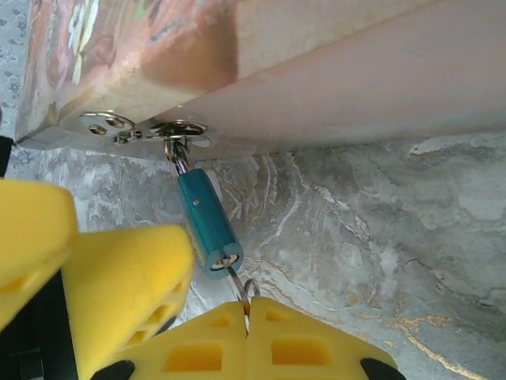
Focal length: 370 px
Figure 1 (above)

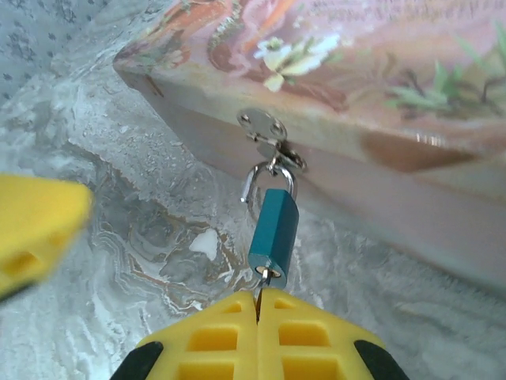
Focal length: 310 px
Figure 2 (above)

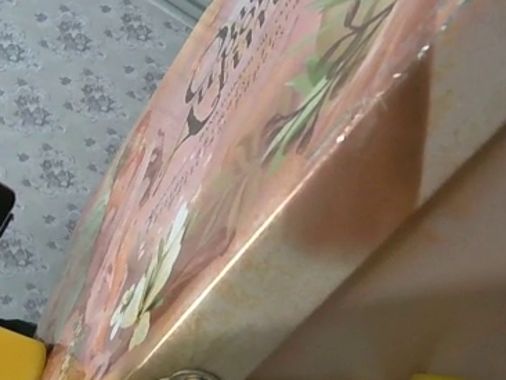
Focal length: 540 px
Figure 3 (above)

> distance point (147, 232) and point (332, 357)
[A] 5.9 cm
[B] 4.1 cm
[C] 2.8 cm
A
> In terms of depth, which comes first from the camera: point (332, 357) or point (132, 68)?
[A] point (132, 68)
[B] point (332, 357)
B
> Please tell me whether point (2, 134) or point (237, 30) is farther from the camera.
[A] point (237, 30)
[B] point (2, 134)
B
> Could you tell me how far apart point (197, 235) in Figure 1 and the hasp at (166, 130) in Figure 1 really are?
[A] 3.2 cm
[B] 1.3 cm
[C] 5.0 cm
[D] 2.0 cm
A
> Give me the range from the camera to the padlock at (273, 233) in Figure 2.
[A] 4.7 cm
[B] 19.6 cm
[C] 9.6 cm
C
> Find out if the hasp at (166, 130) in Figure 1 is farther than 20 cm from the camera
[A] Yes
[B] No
B
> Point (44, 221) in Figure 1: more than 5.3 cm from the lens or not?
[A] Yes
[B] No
A
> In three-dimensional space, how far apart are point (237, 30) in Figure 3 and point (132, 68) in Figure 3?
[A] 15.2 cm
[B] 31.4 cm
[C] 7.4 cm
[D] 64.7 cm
D
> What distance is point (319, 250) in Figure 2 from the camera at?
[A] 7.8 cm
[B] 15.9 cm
B
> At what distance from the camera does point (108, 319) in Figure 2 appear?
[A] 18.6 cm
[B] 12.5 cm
A
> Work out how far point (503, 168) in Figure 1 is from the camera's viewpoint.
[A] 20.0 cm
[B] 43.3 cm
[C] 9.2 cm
C
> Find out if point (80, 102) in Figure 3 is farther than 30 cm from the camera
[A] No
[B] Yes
B
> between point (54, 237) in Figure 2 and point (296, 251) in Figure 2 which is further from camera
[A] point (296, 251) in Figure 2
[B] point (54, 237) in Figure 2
A
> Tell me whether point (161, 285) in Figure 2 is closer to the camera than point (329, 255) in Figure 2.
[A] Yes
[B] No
B
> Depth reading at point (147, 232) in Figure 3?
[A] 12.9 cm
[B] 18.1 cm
A
